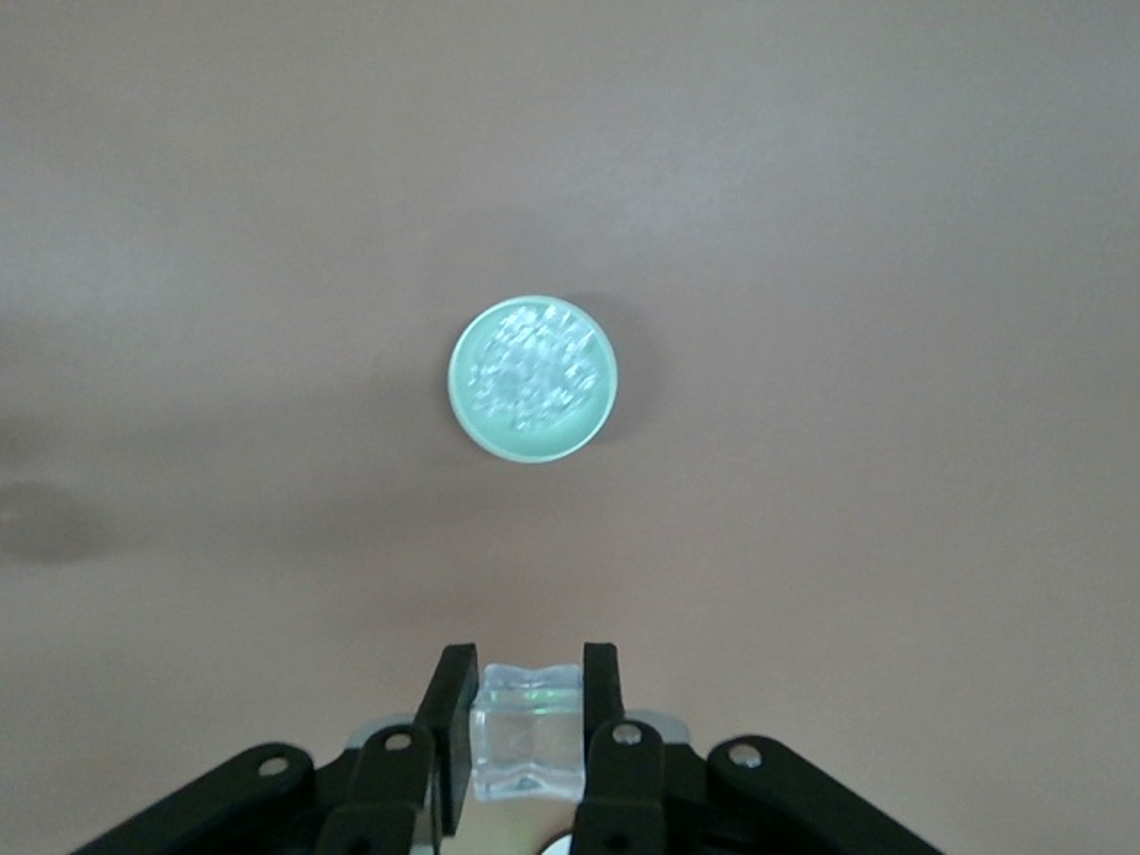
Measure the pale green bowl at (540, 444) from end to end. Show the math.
Actual span ≈ 13.7 cm
Edge pixels: (449, 379), (617, 379)
Span in pixels = 617 - 449 = 168 px
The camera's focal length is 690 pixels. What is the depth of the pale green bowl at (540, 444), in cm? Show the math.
Distance from the camera = focal length * actual span / span in pixels = 690 * 13.7 / 168 = 56.3 cm
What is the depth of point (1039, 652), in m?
0.667
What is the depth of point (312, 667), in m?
0.670
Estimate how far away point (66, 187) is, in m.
0.569
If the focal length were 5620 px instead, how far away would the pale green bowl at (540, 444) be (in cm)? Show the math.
Distance from the camera = focal length * actual span / span in pixels = 5620 * 13.7 / 168 = 458.3 cm
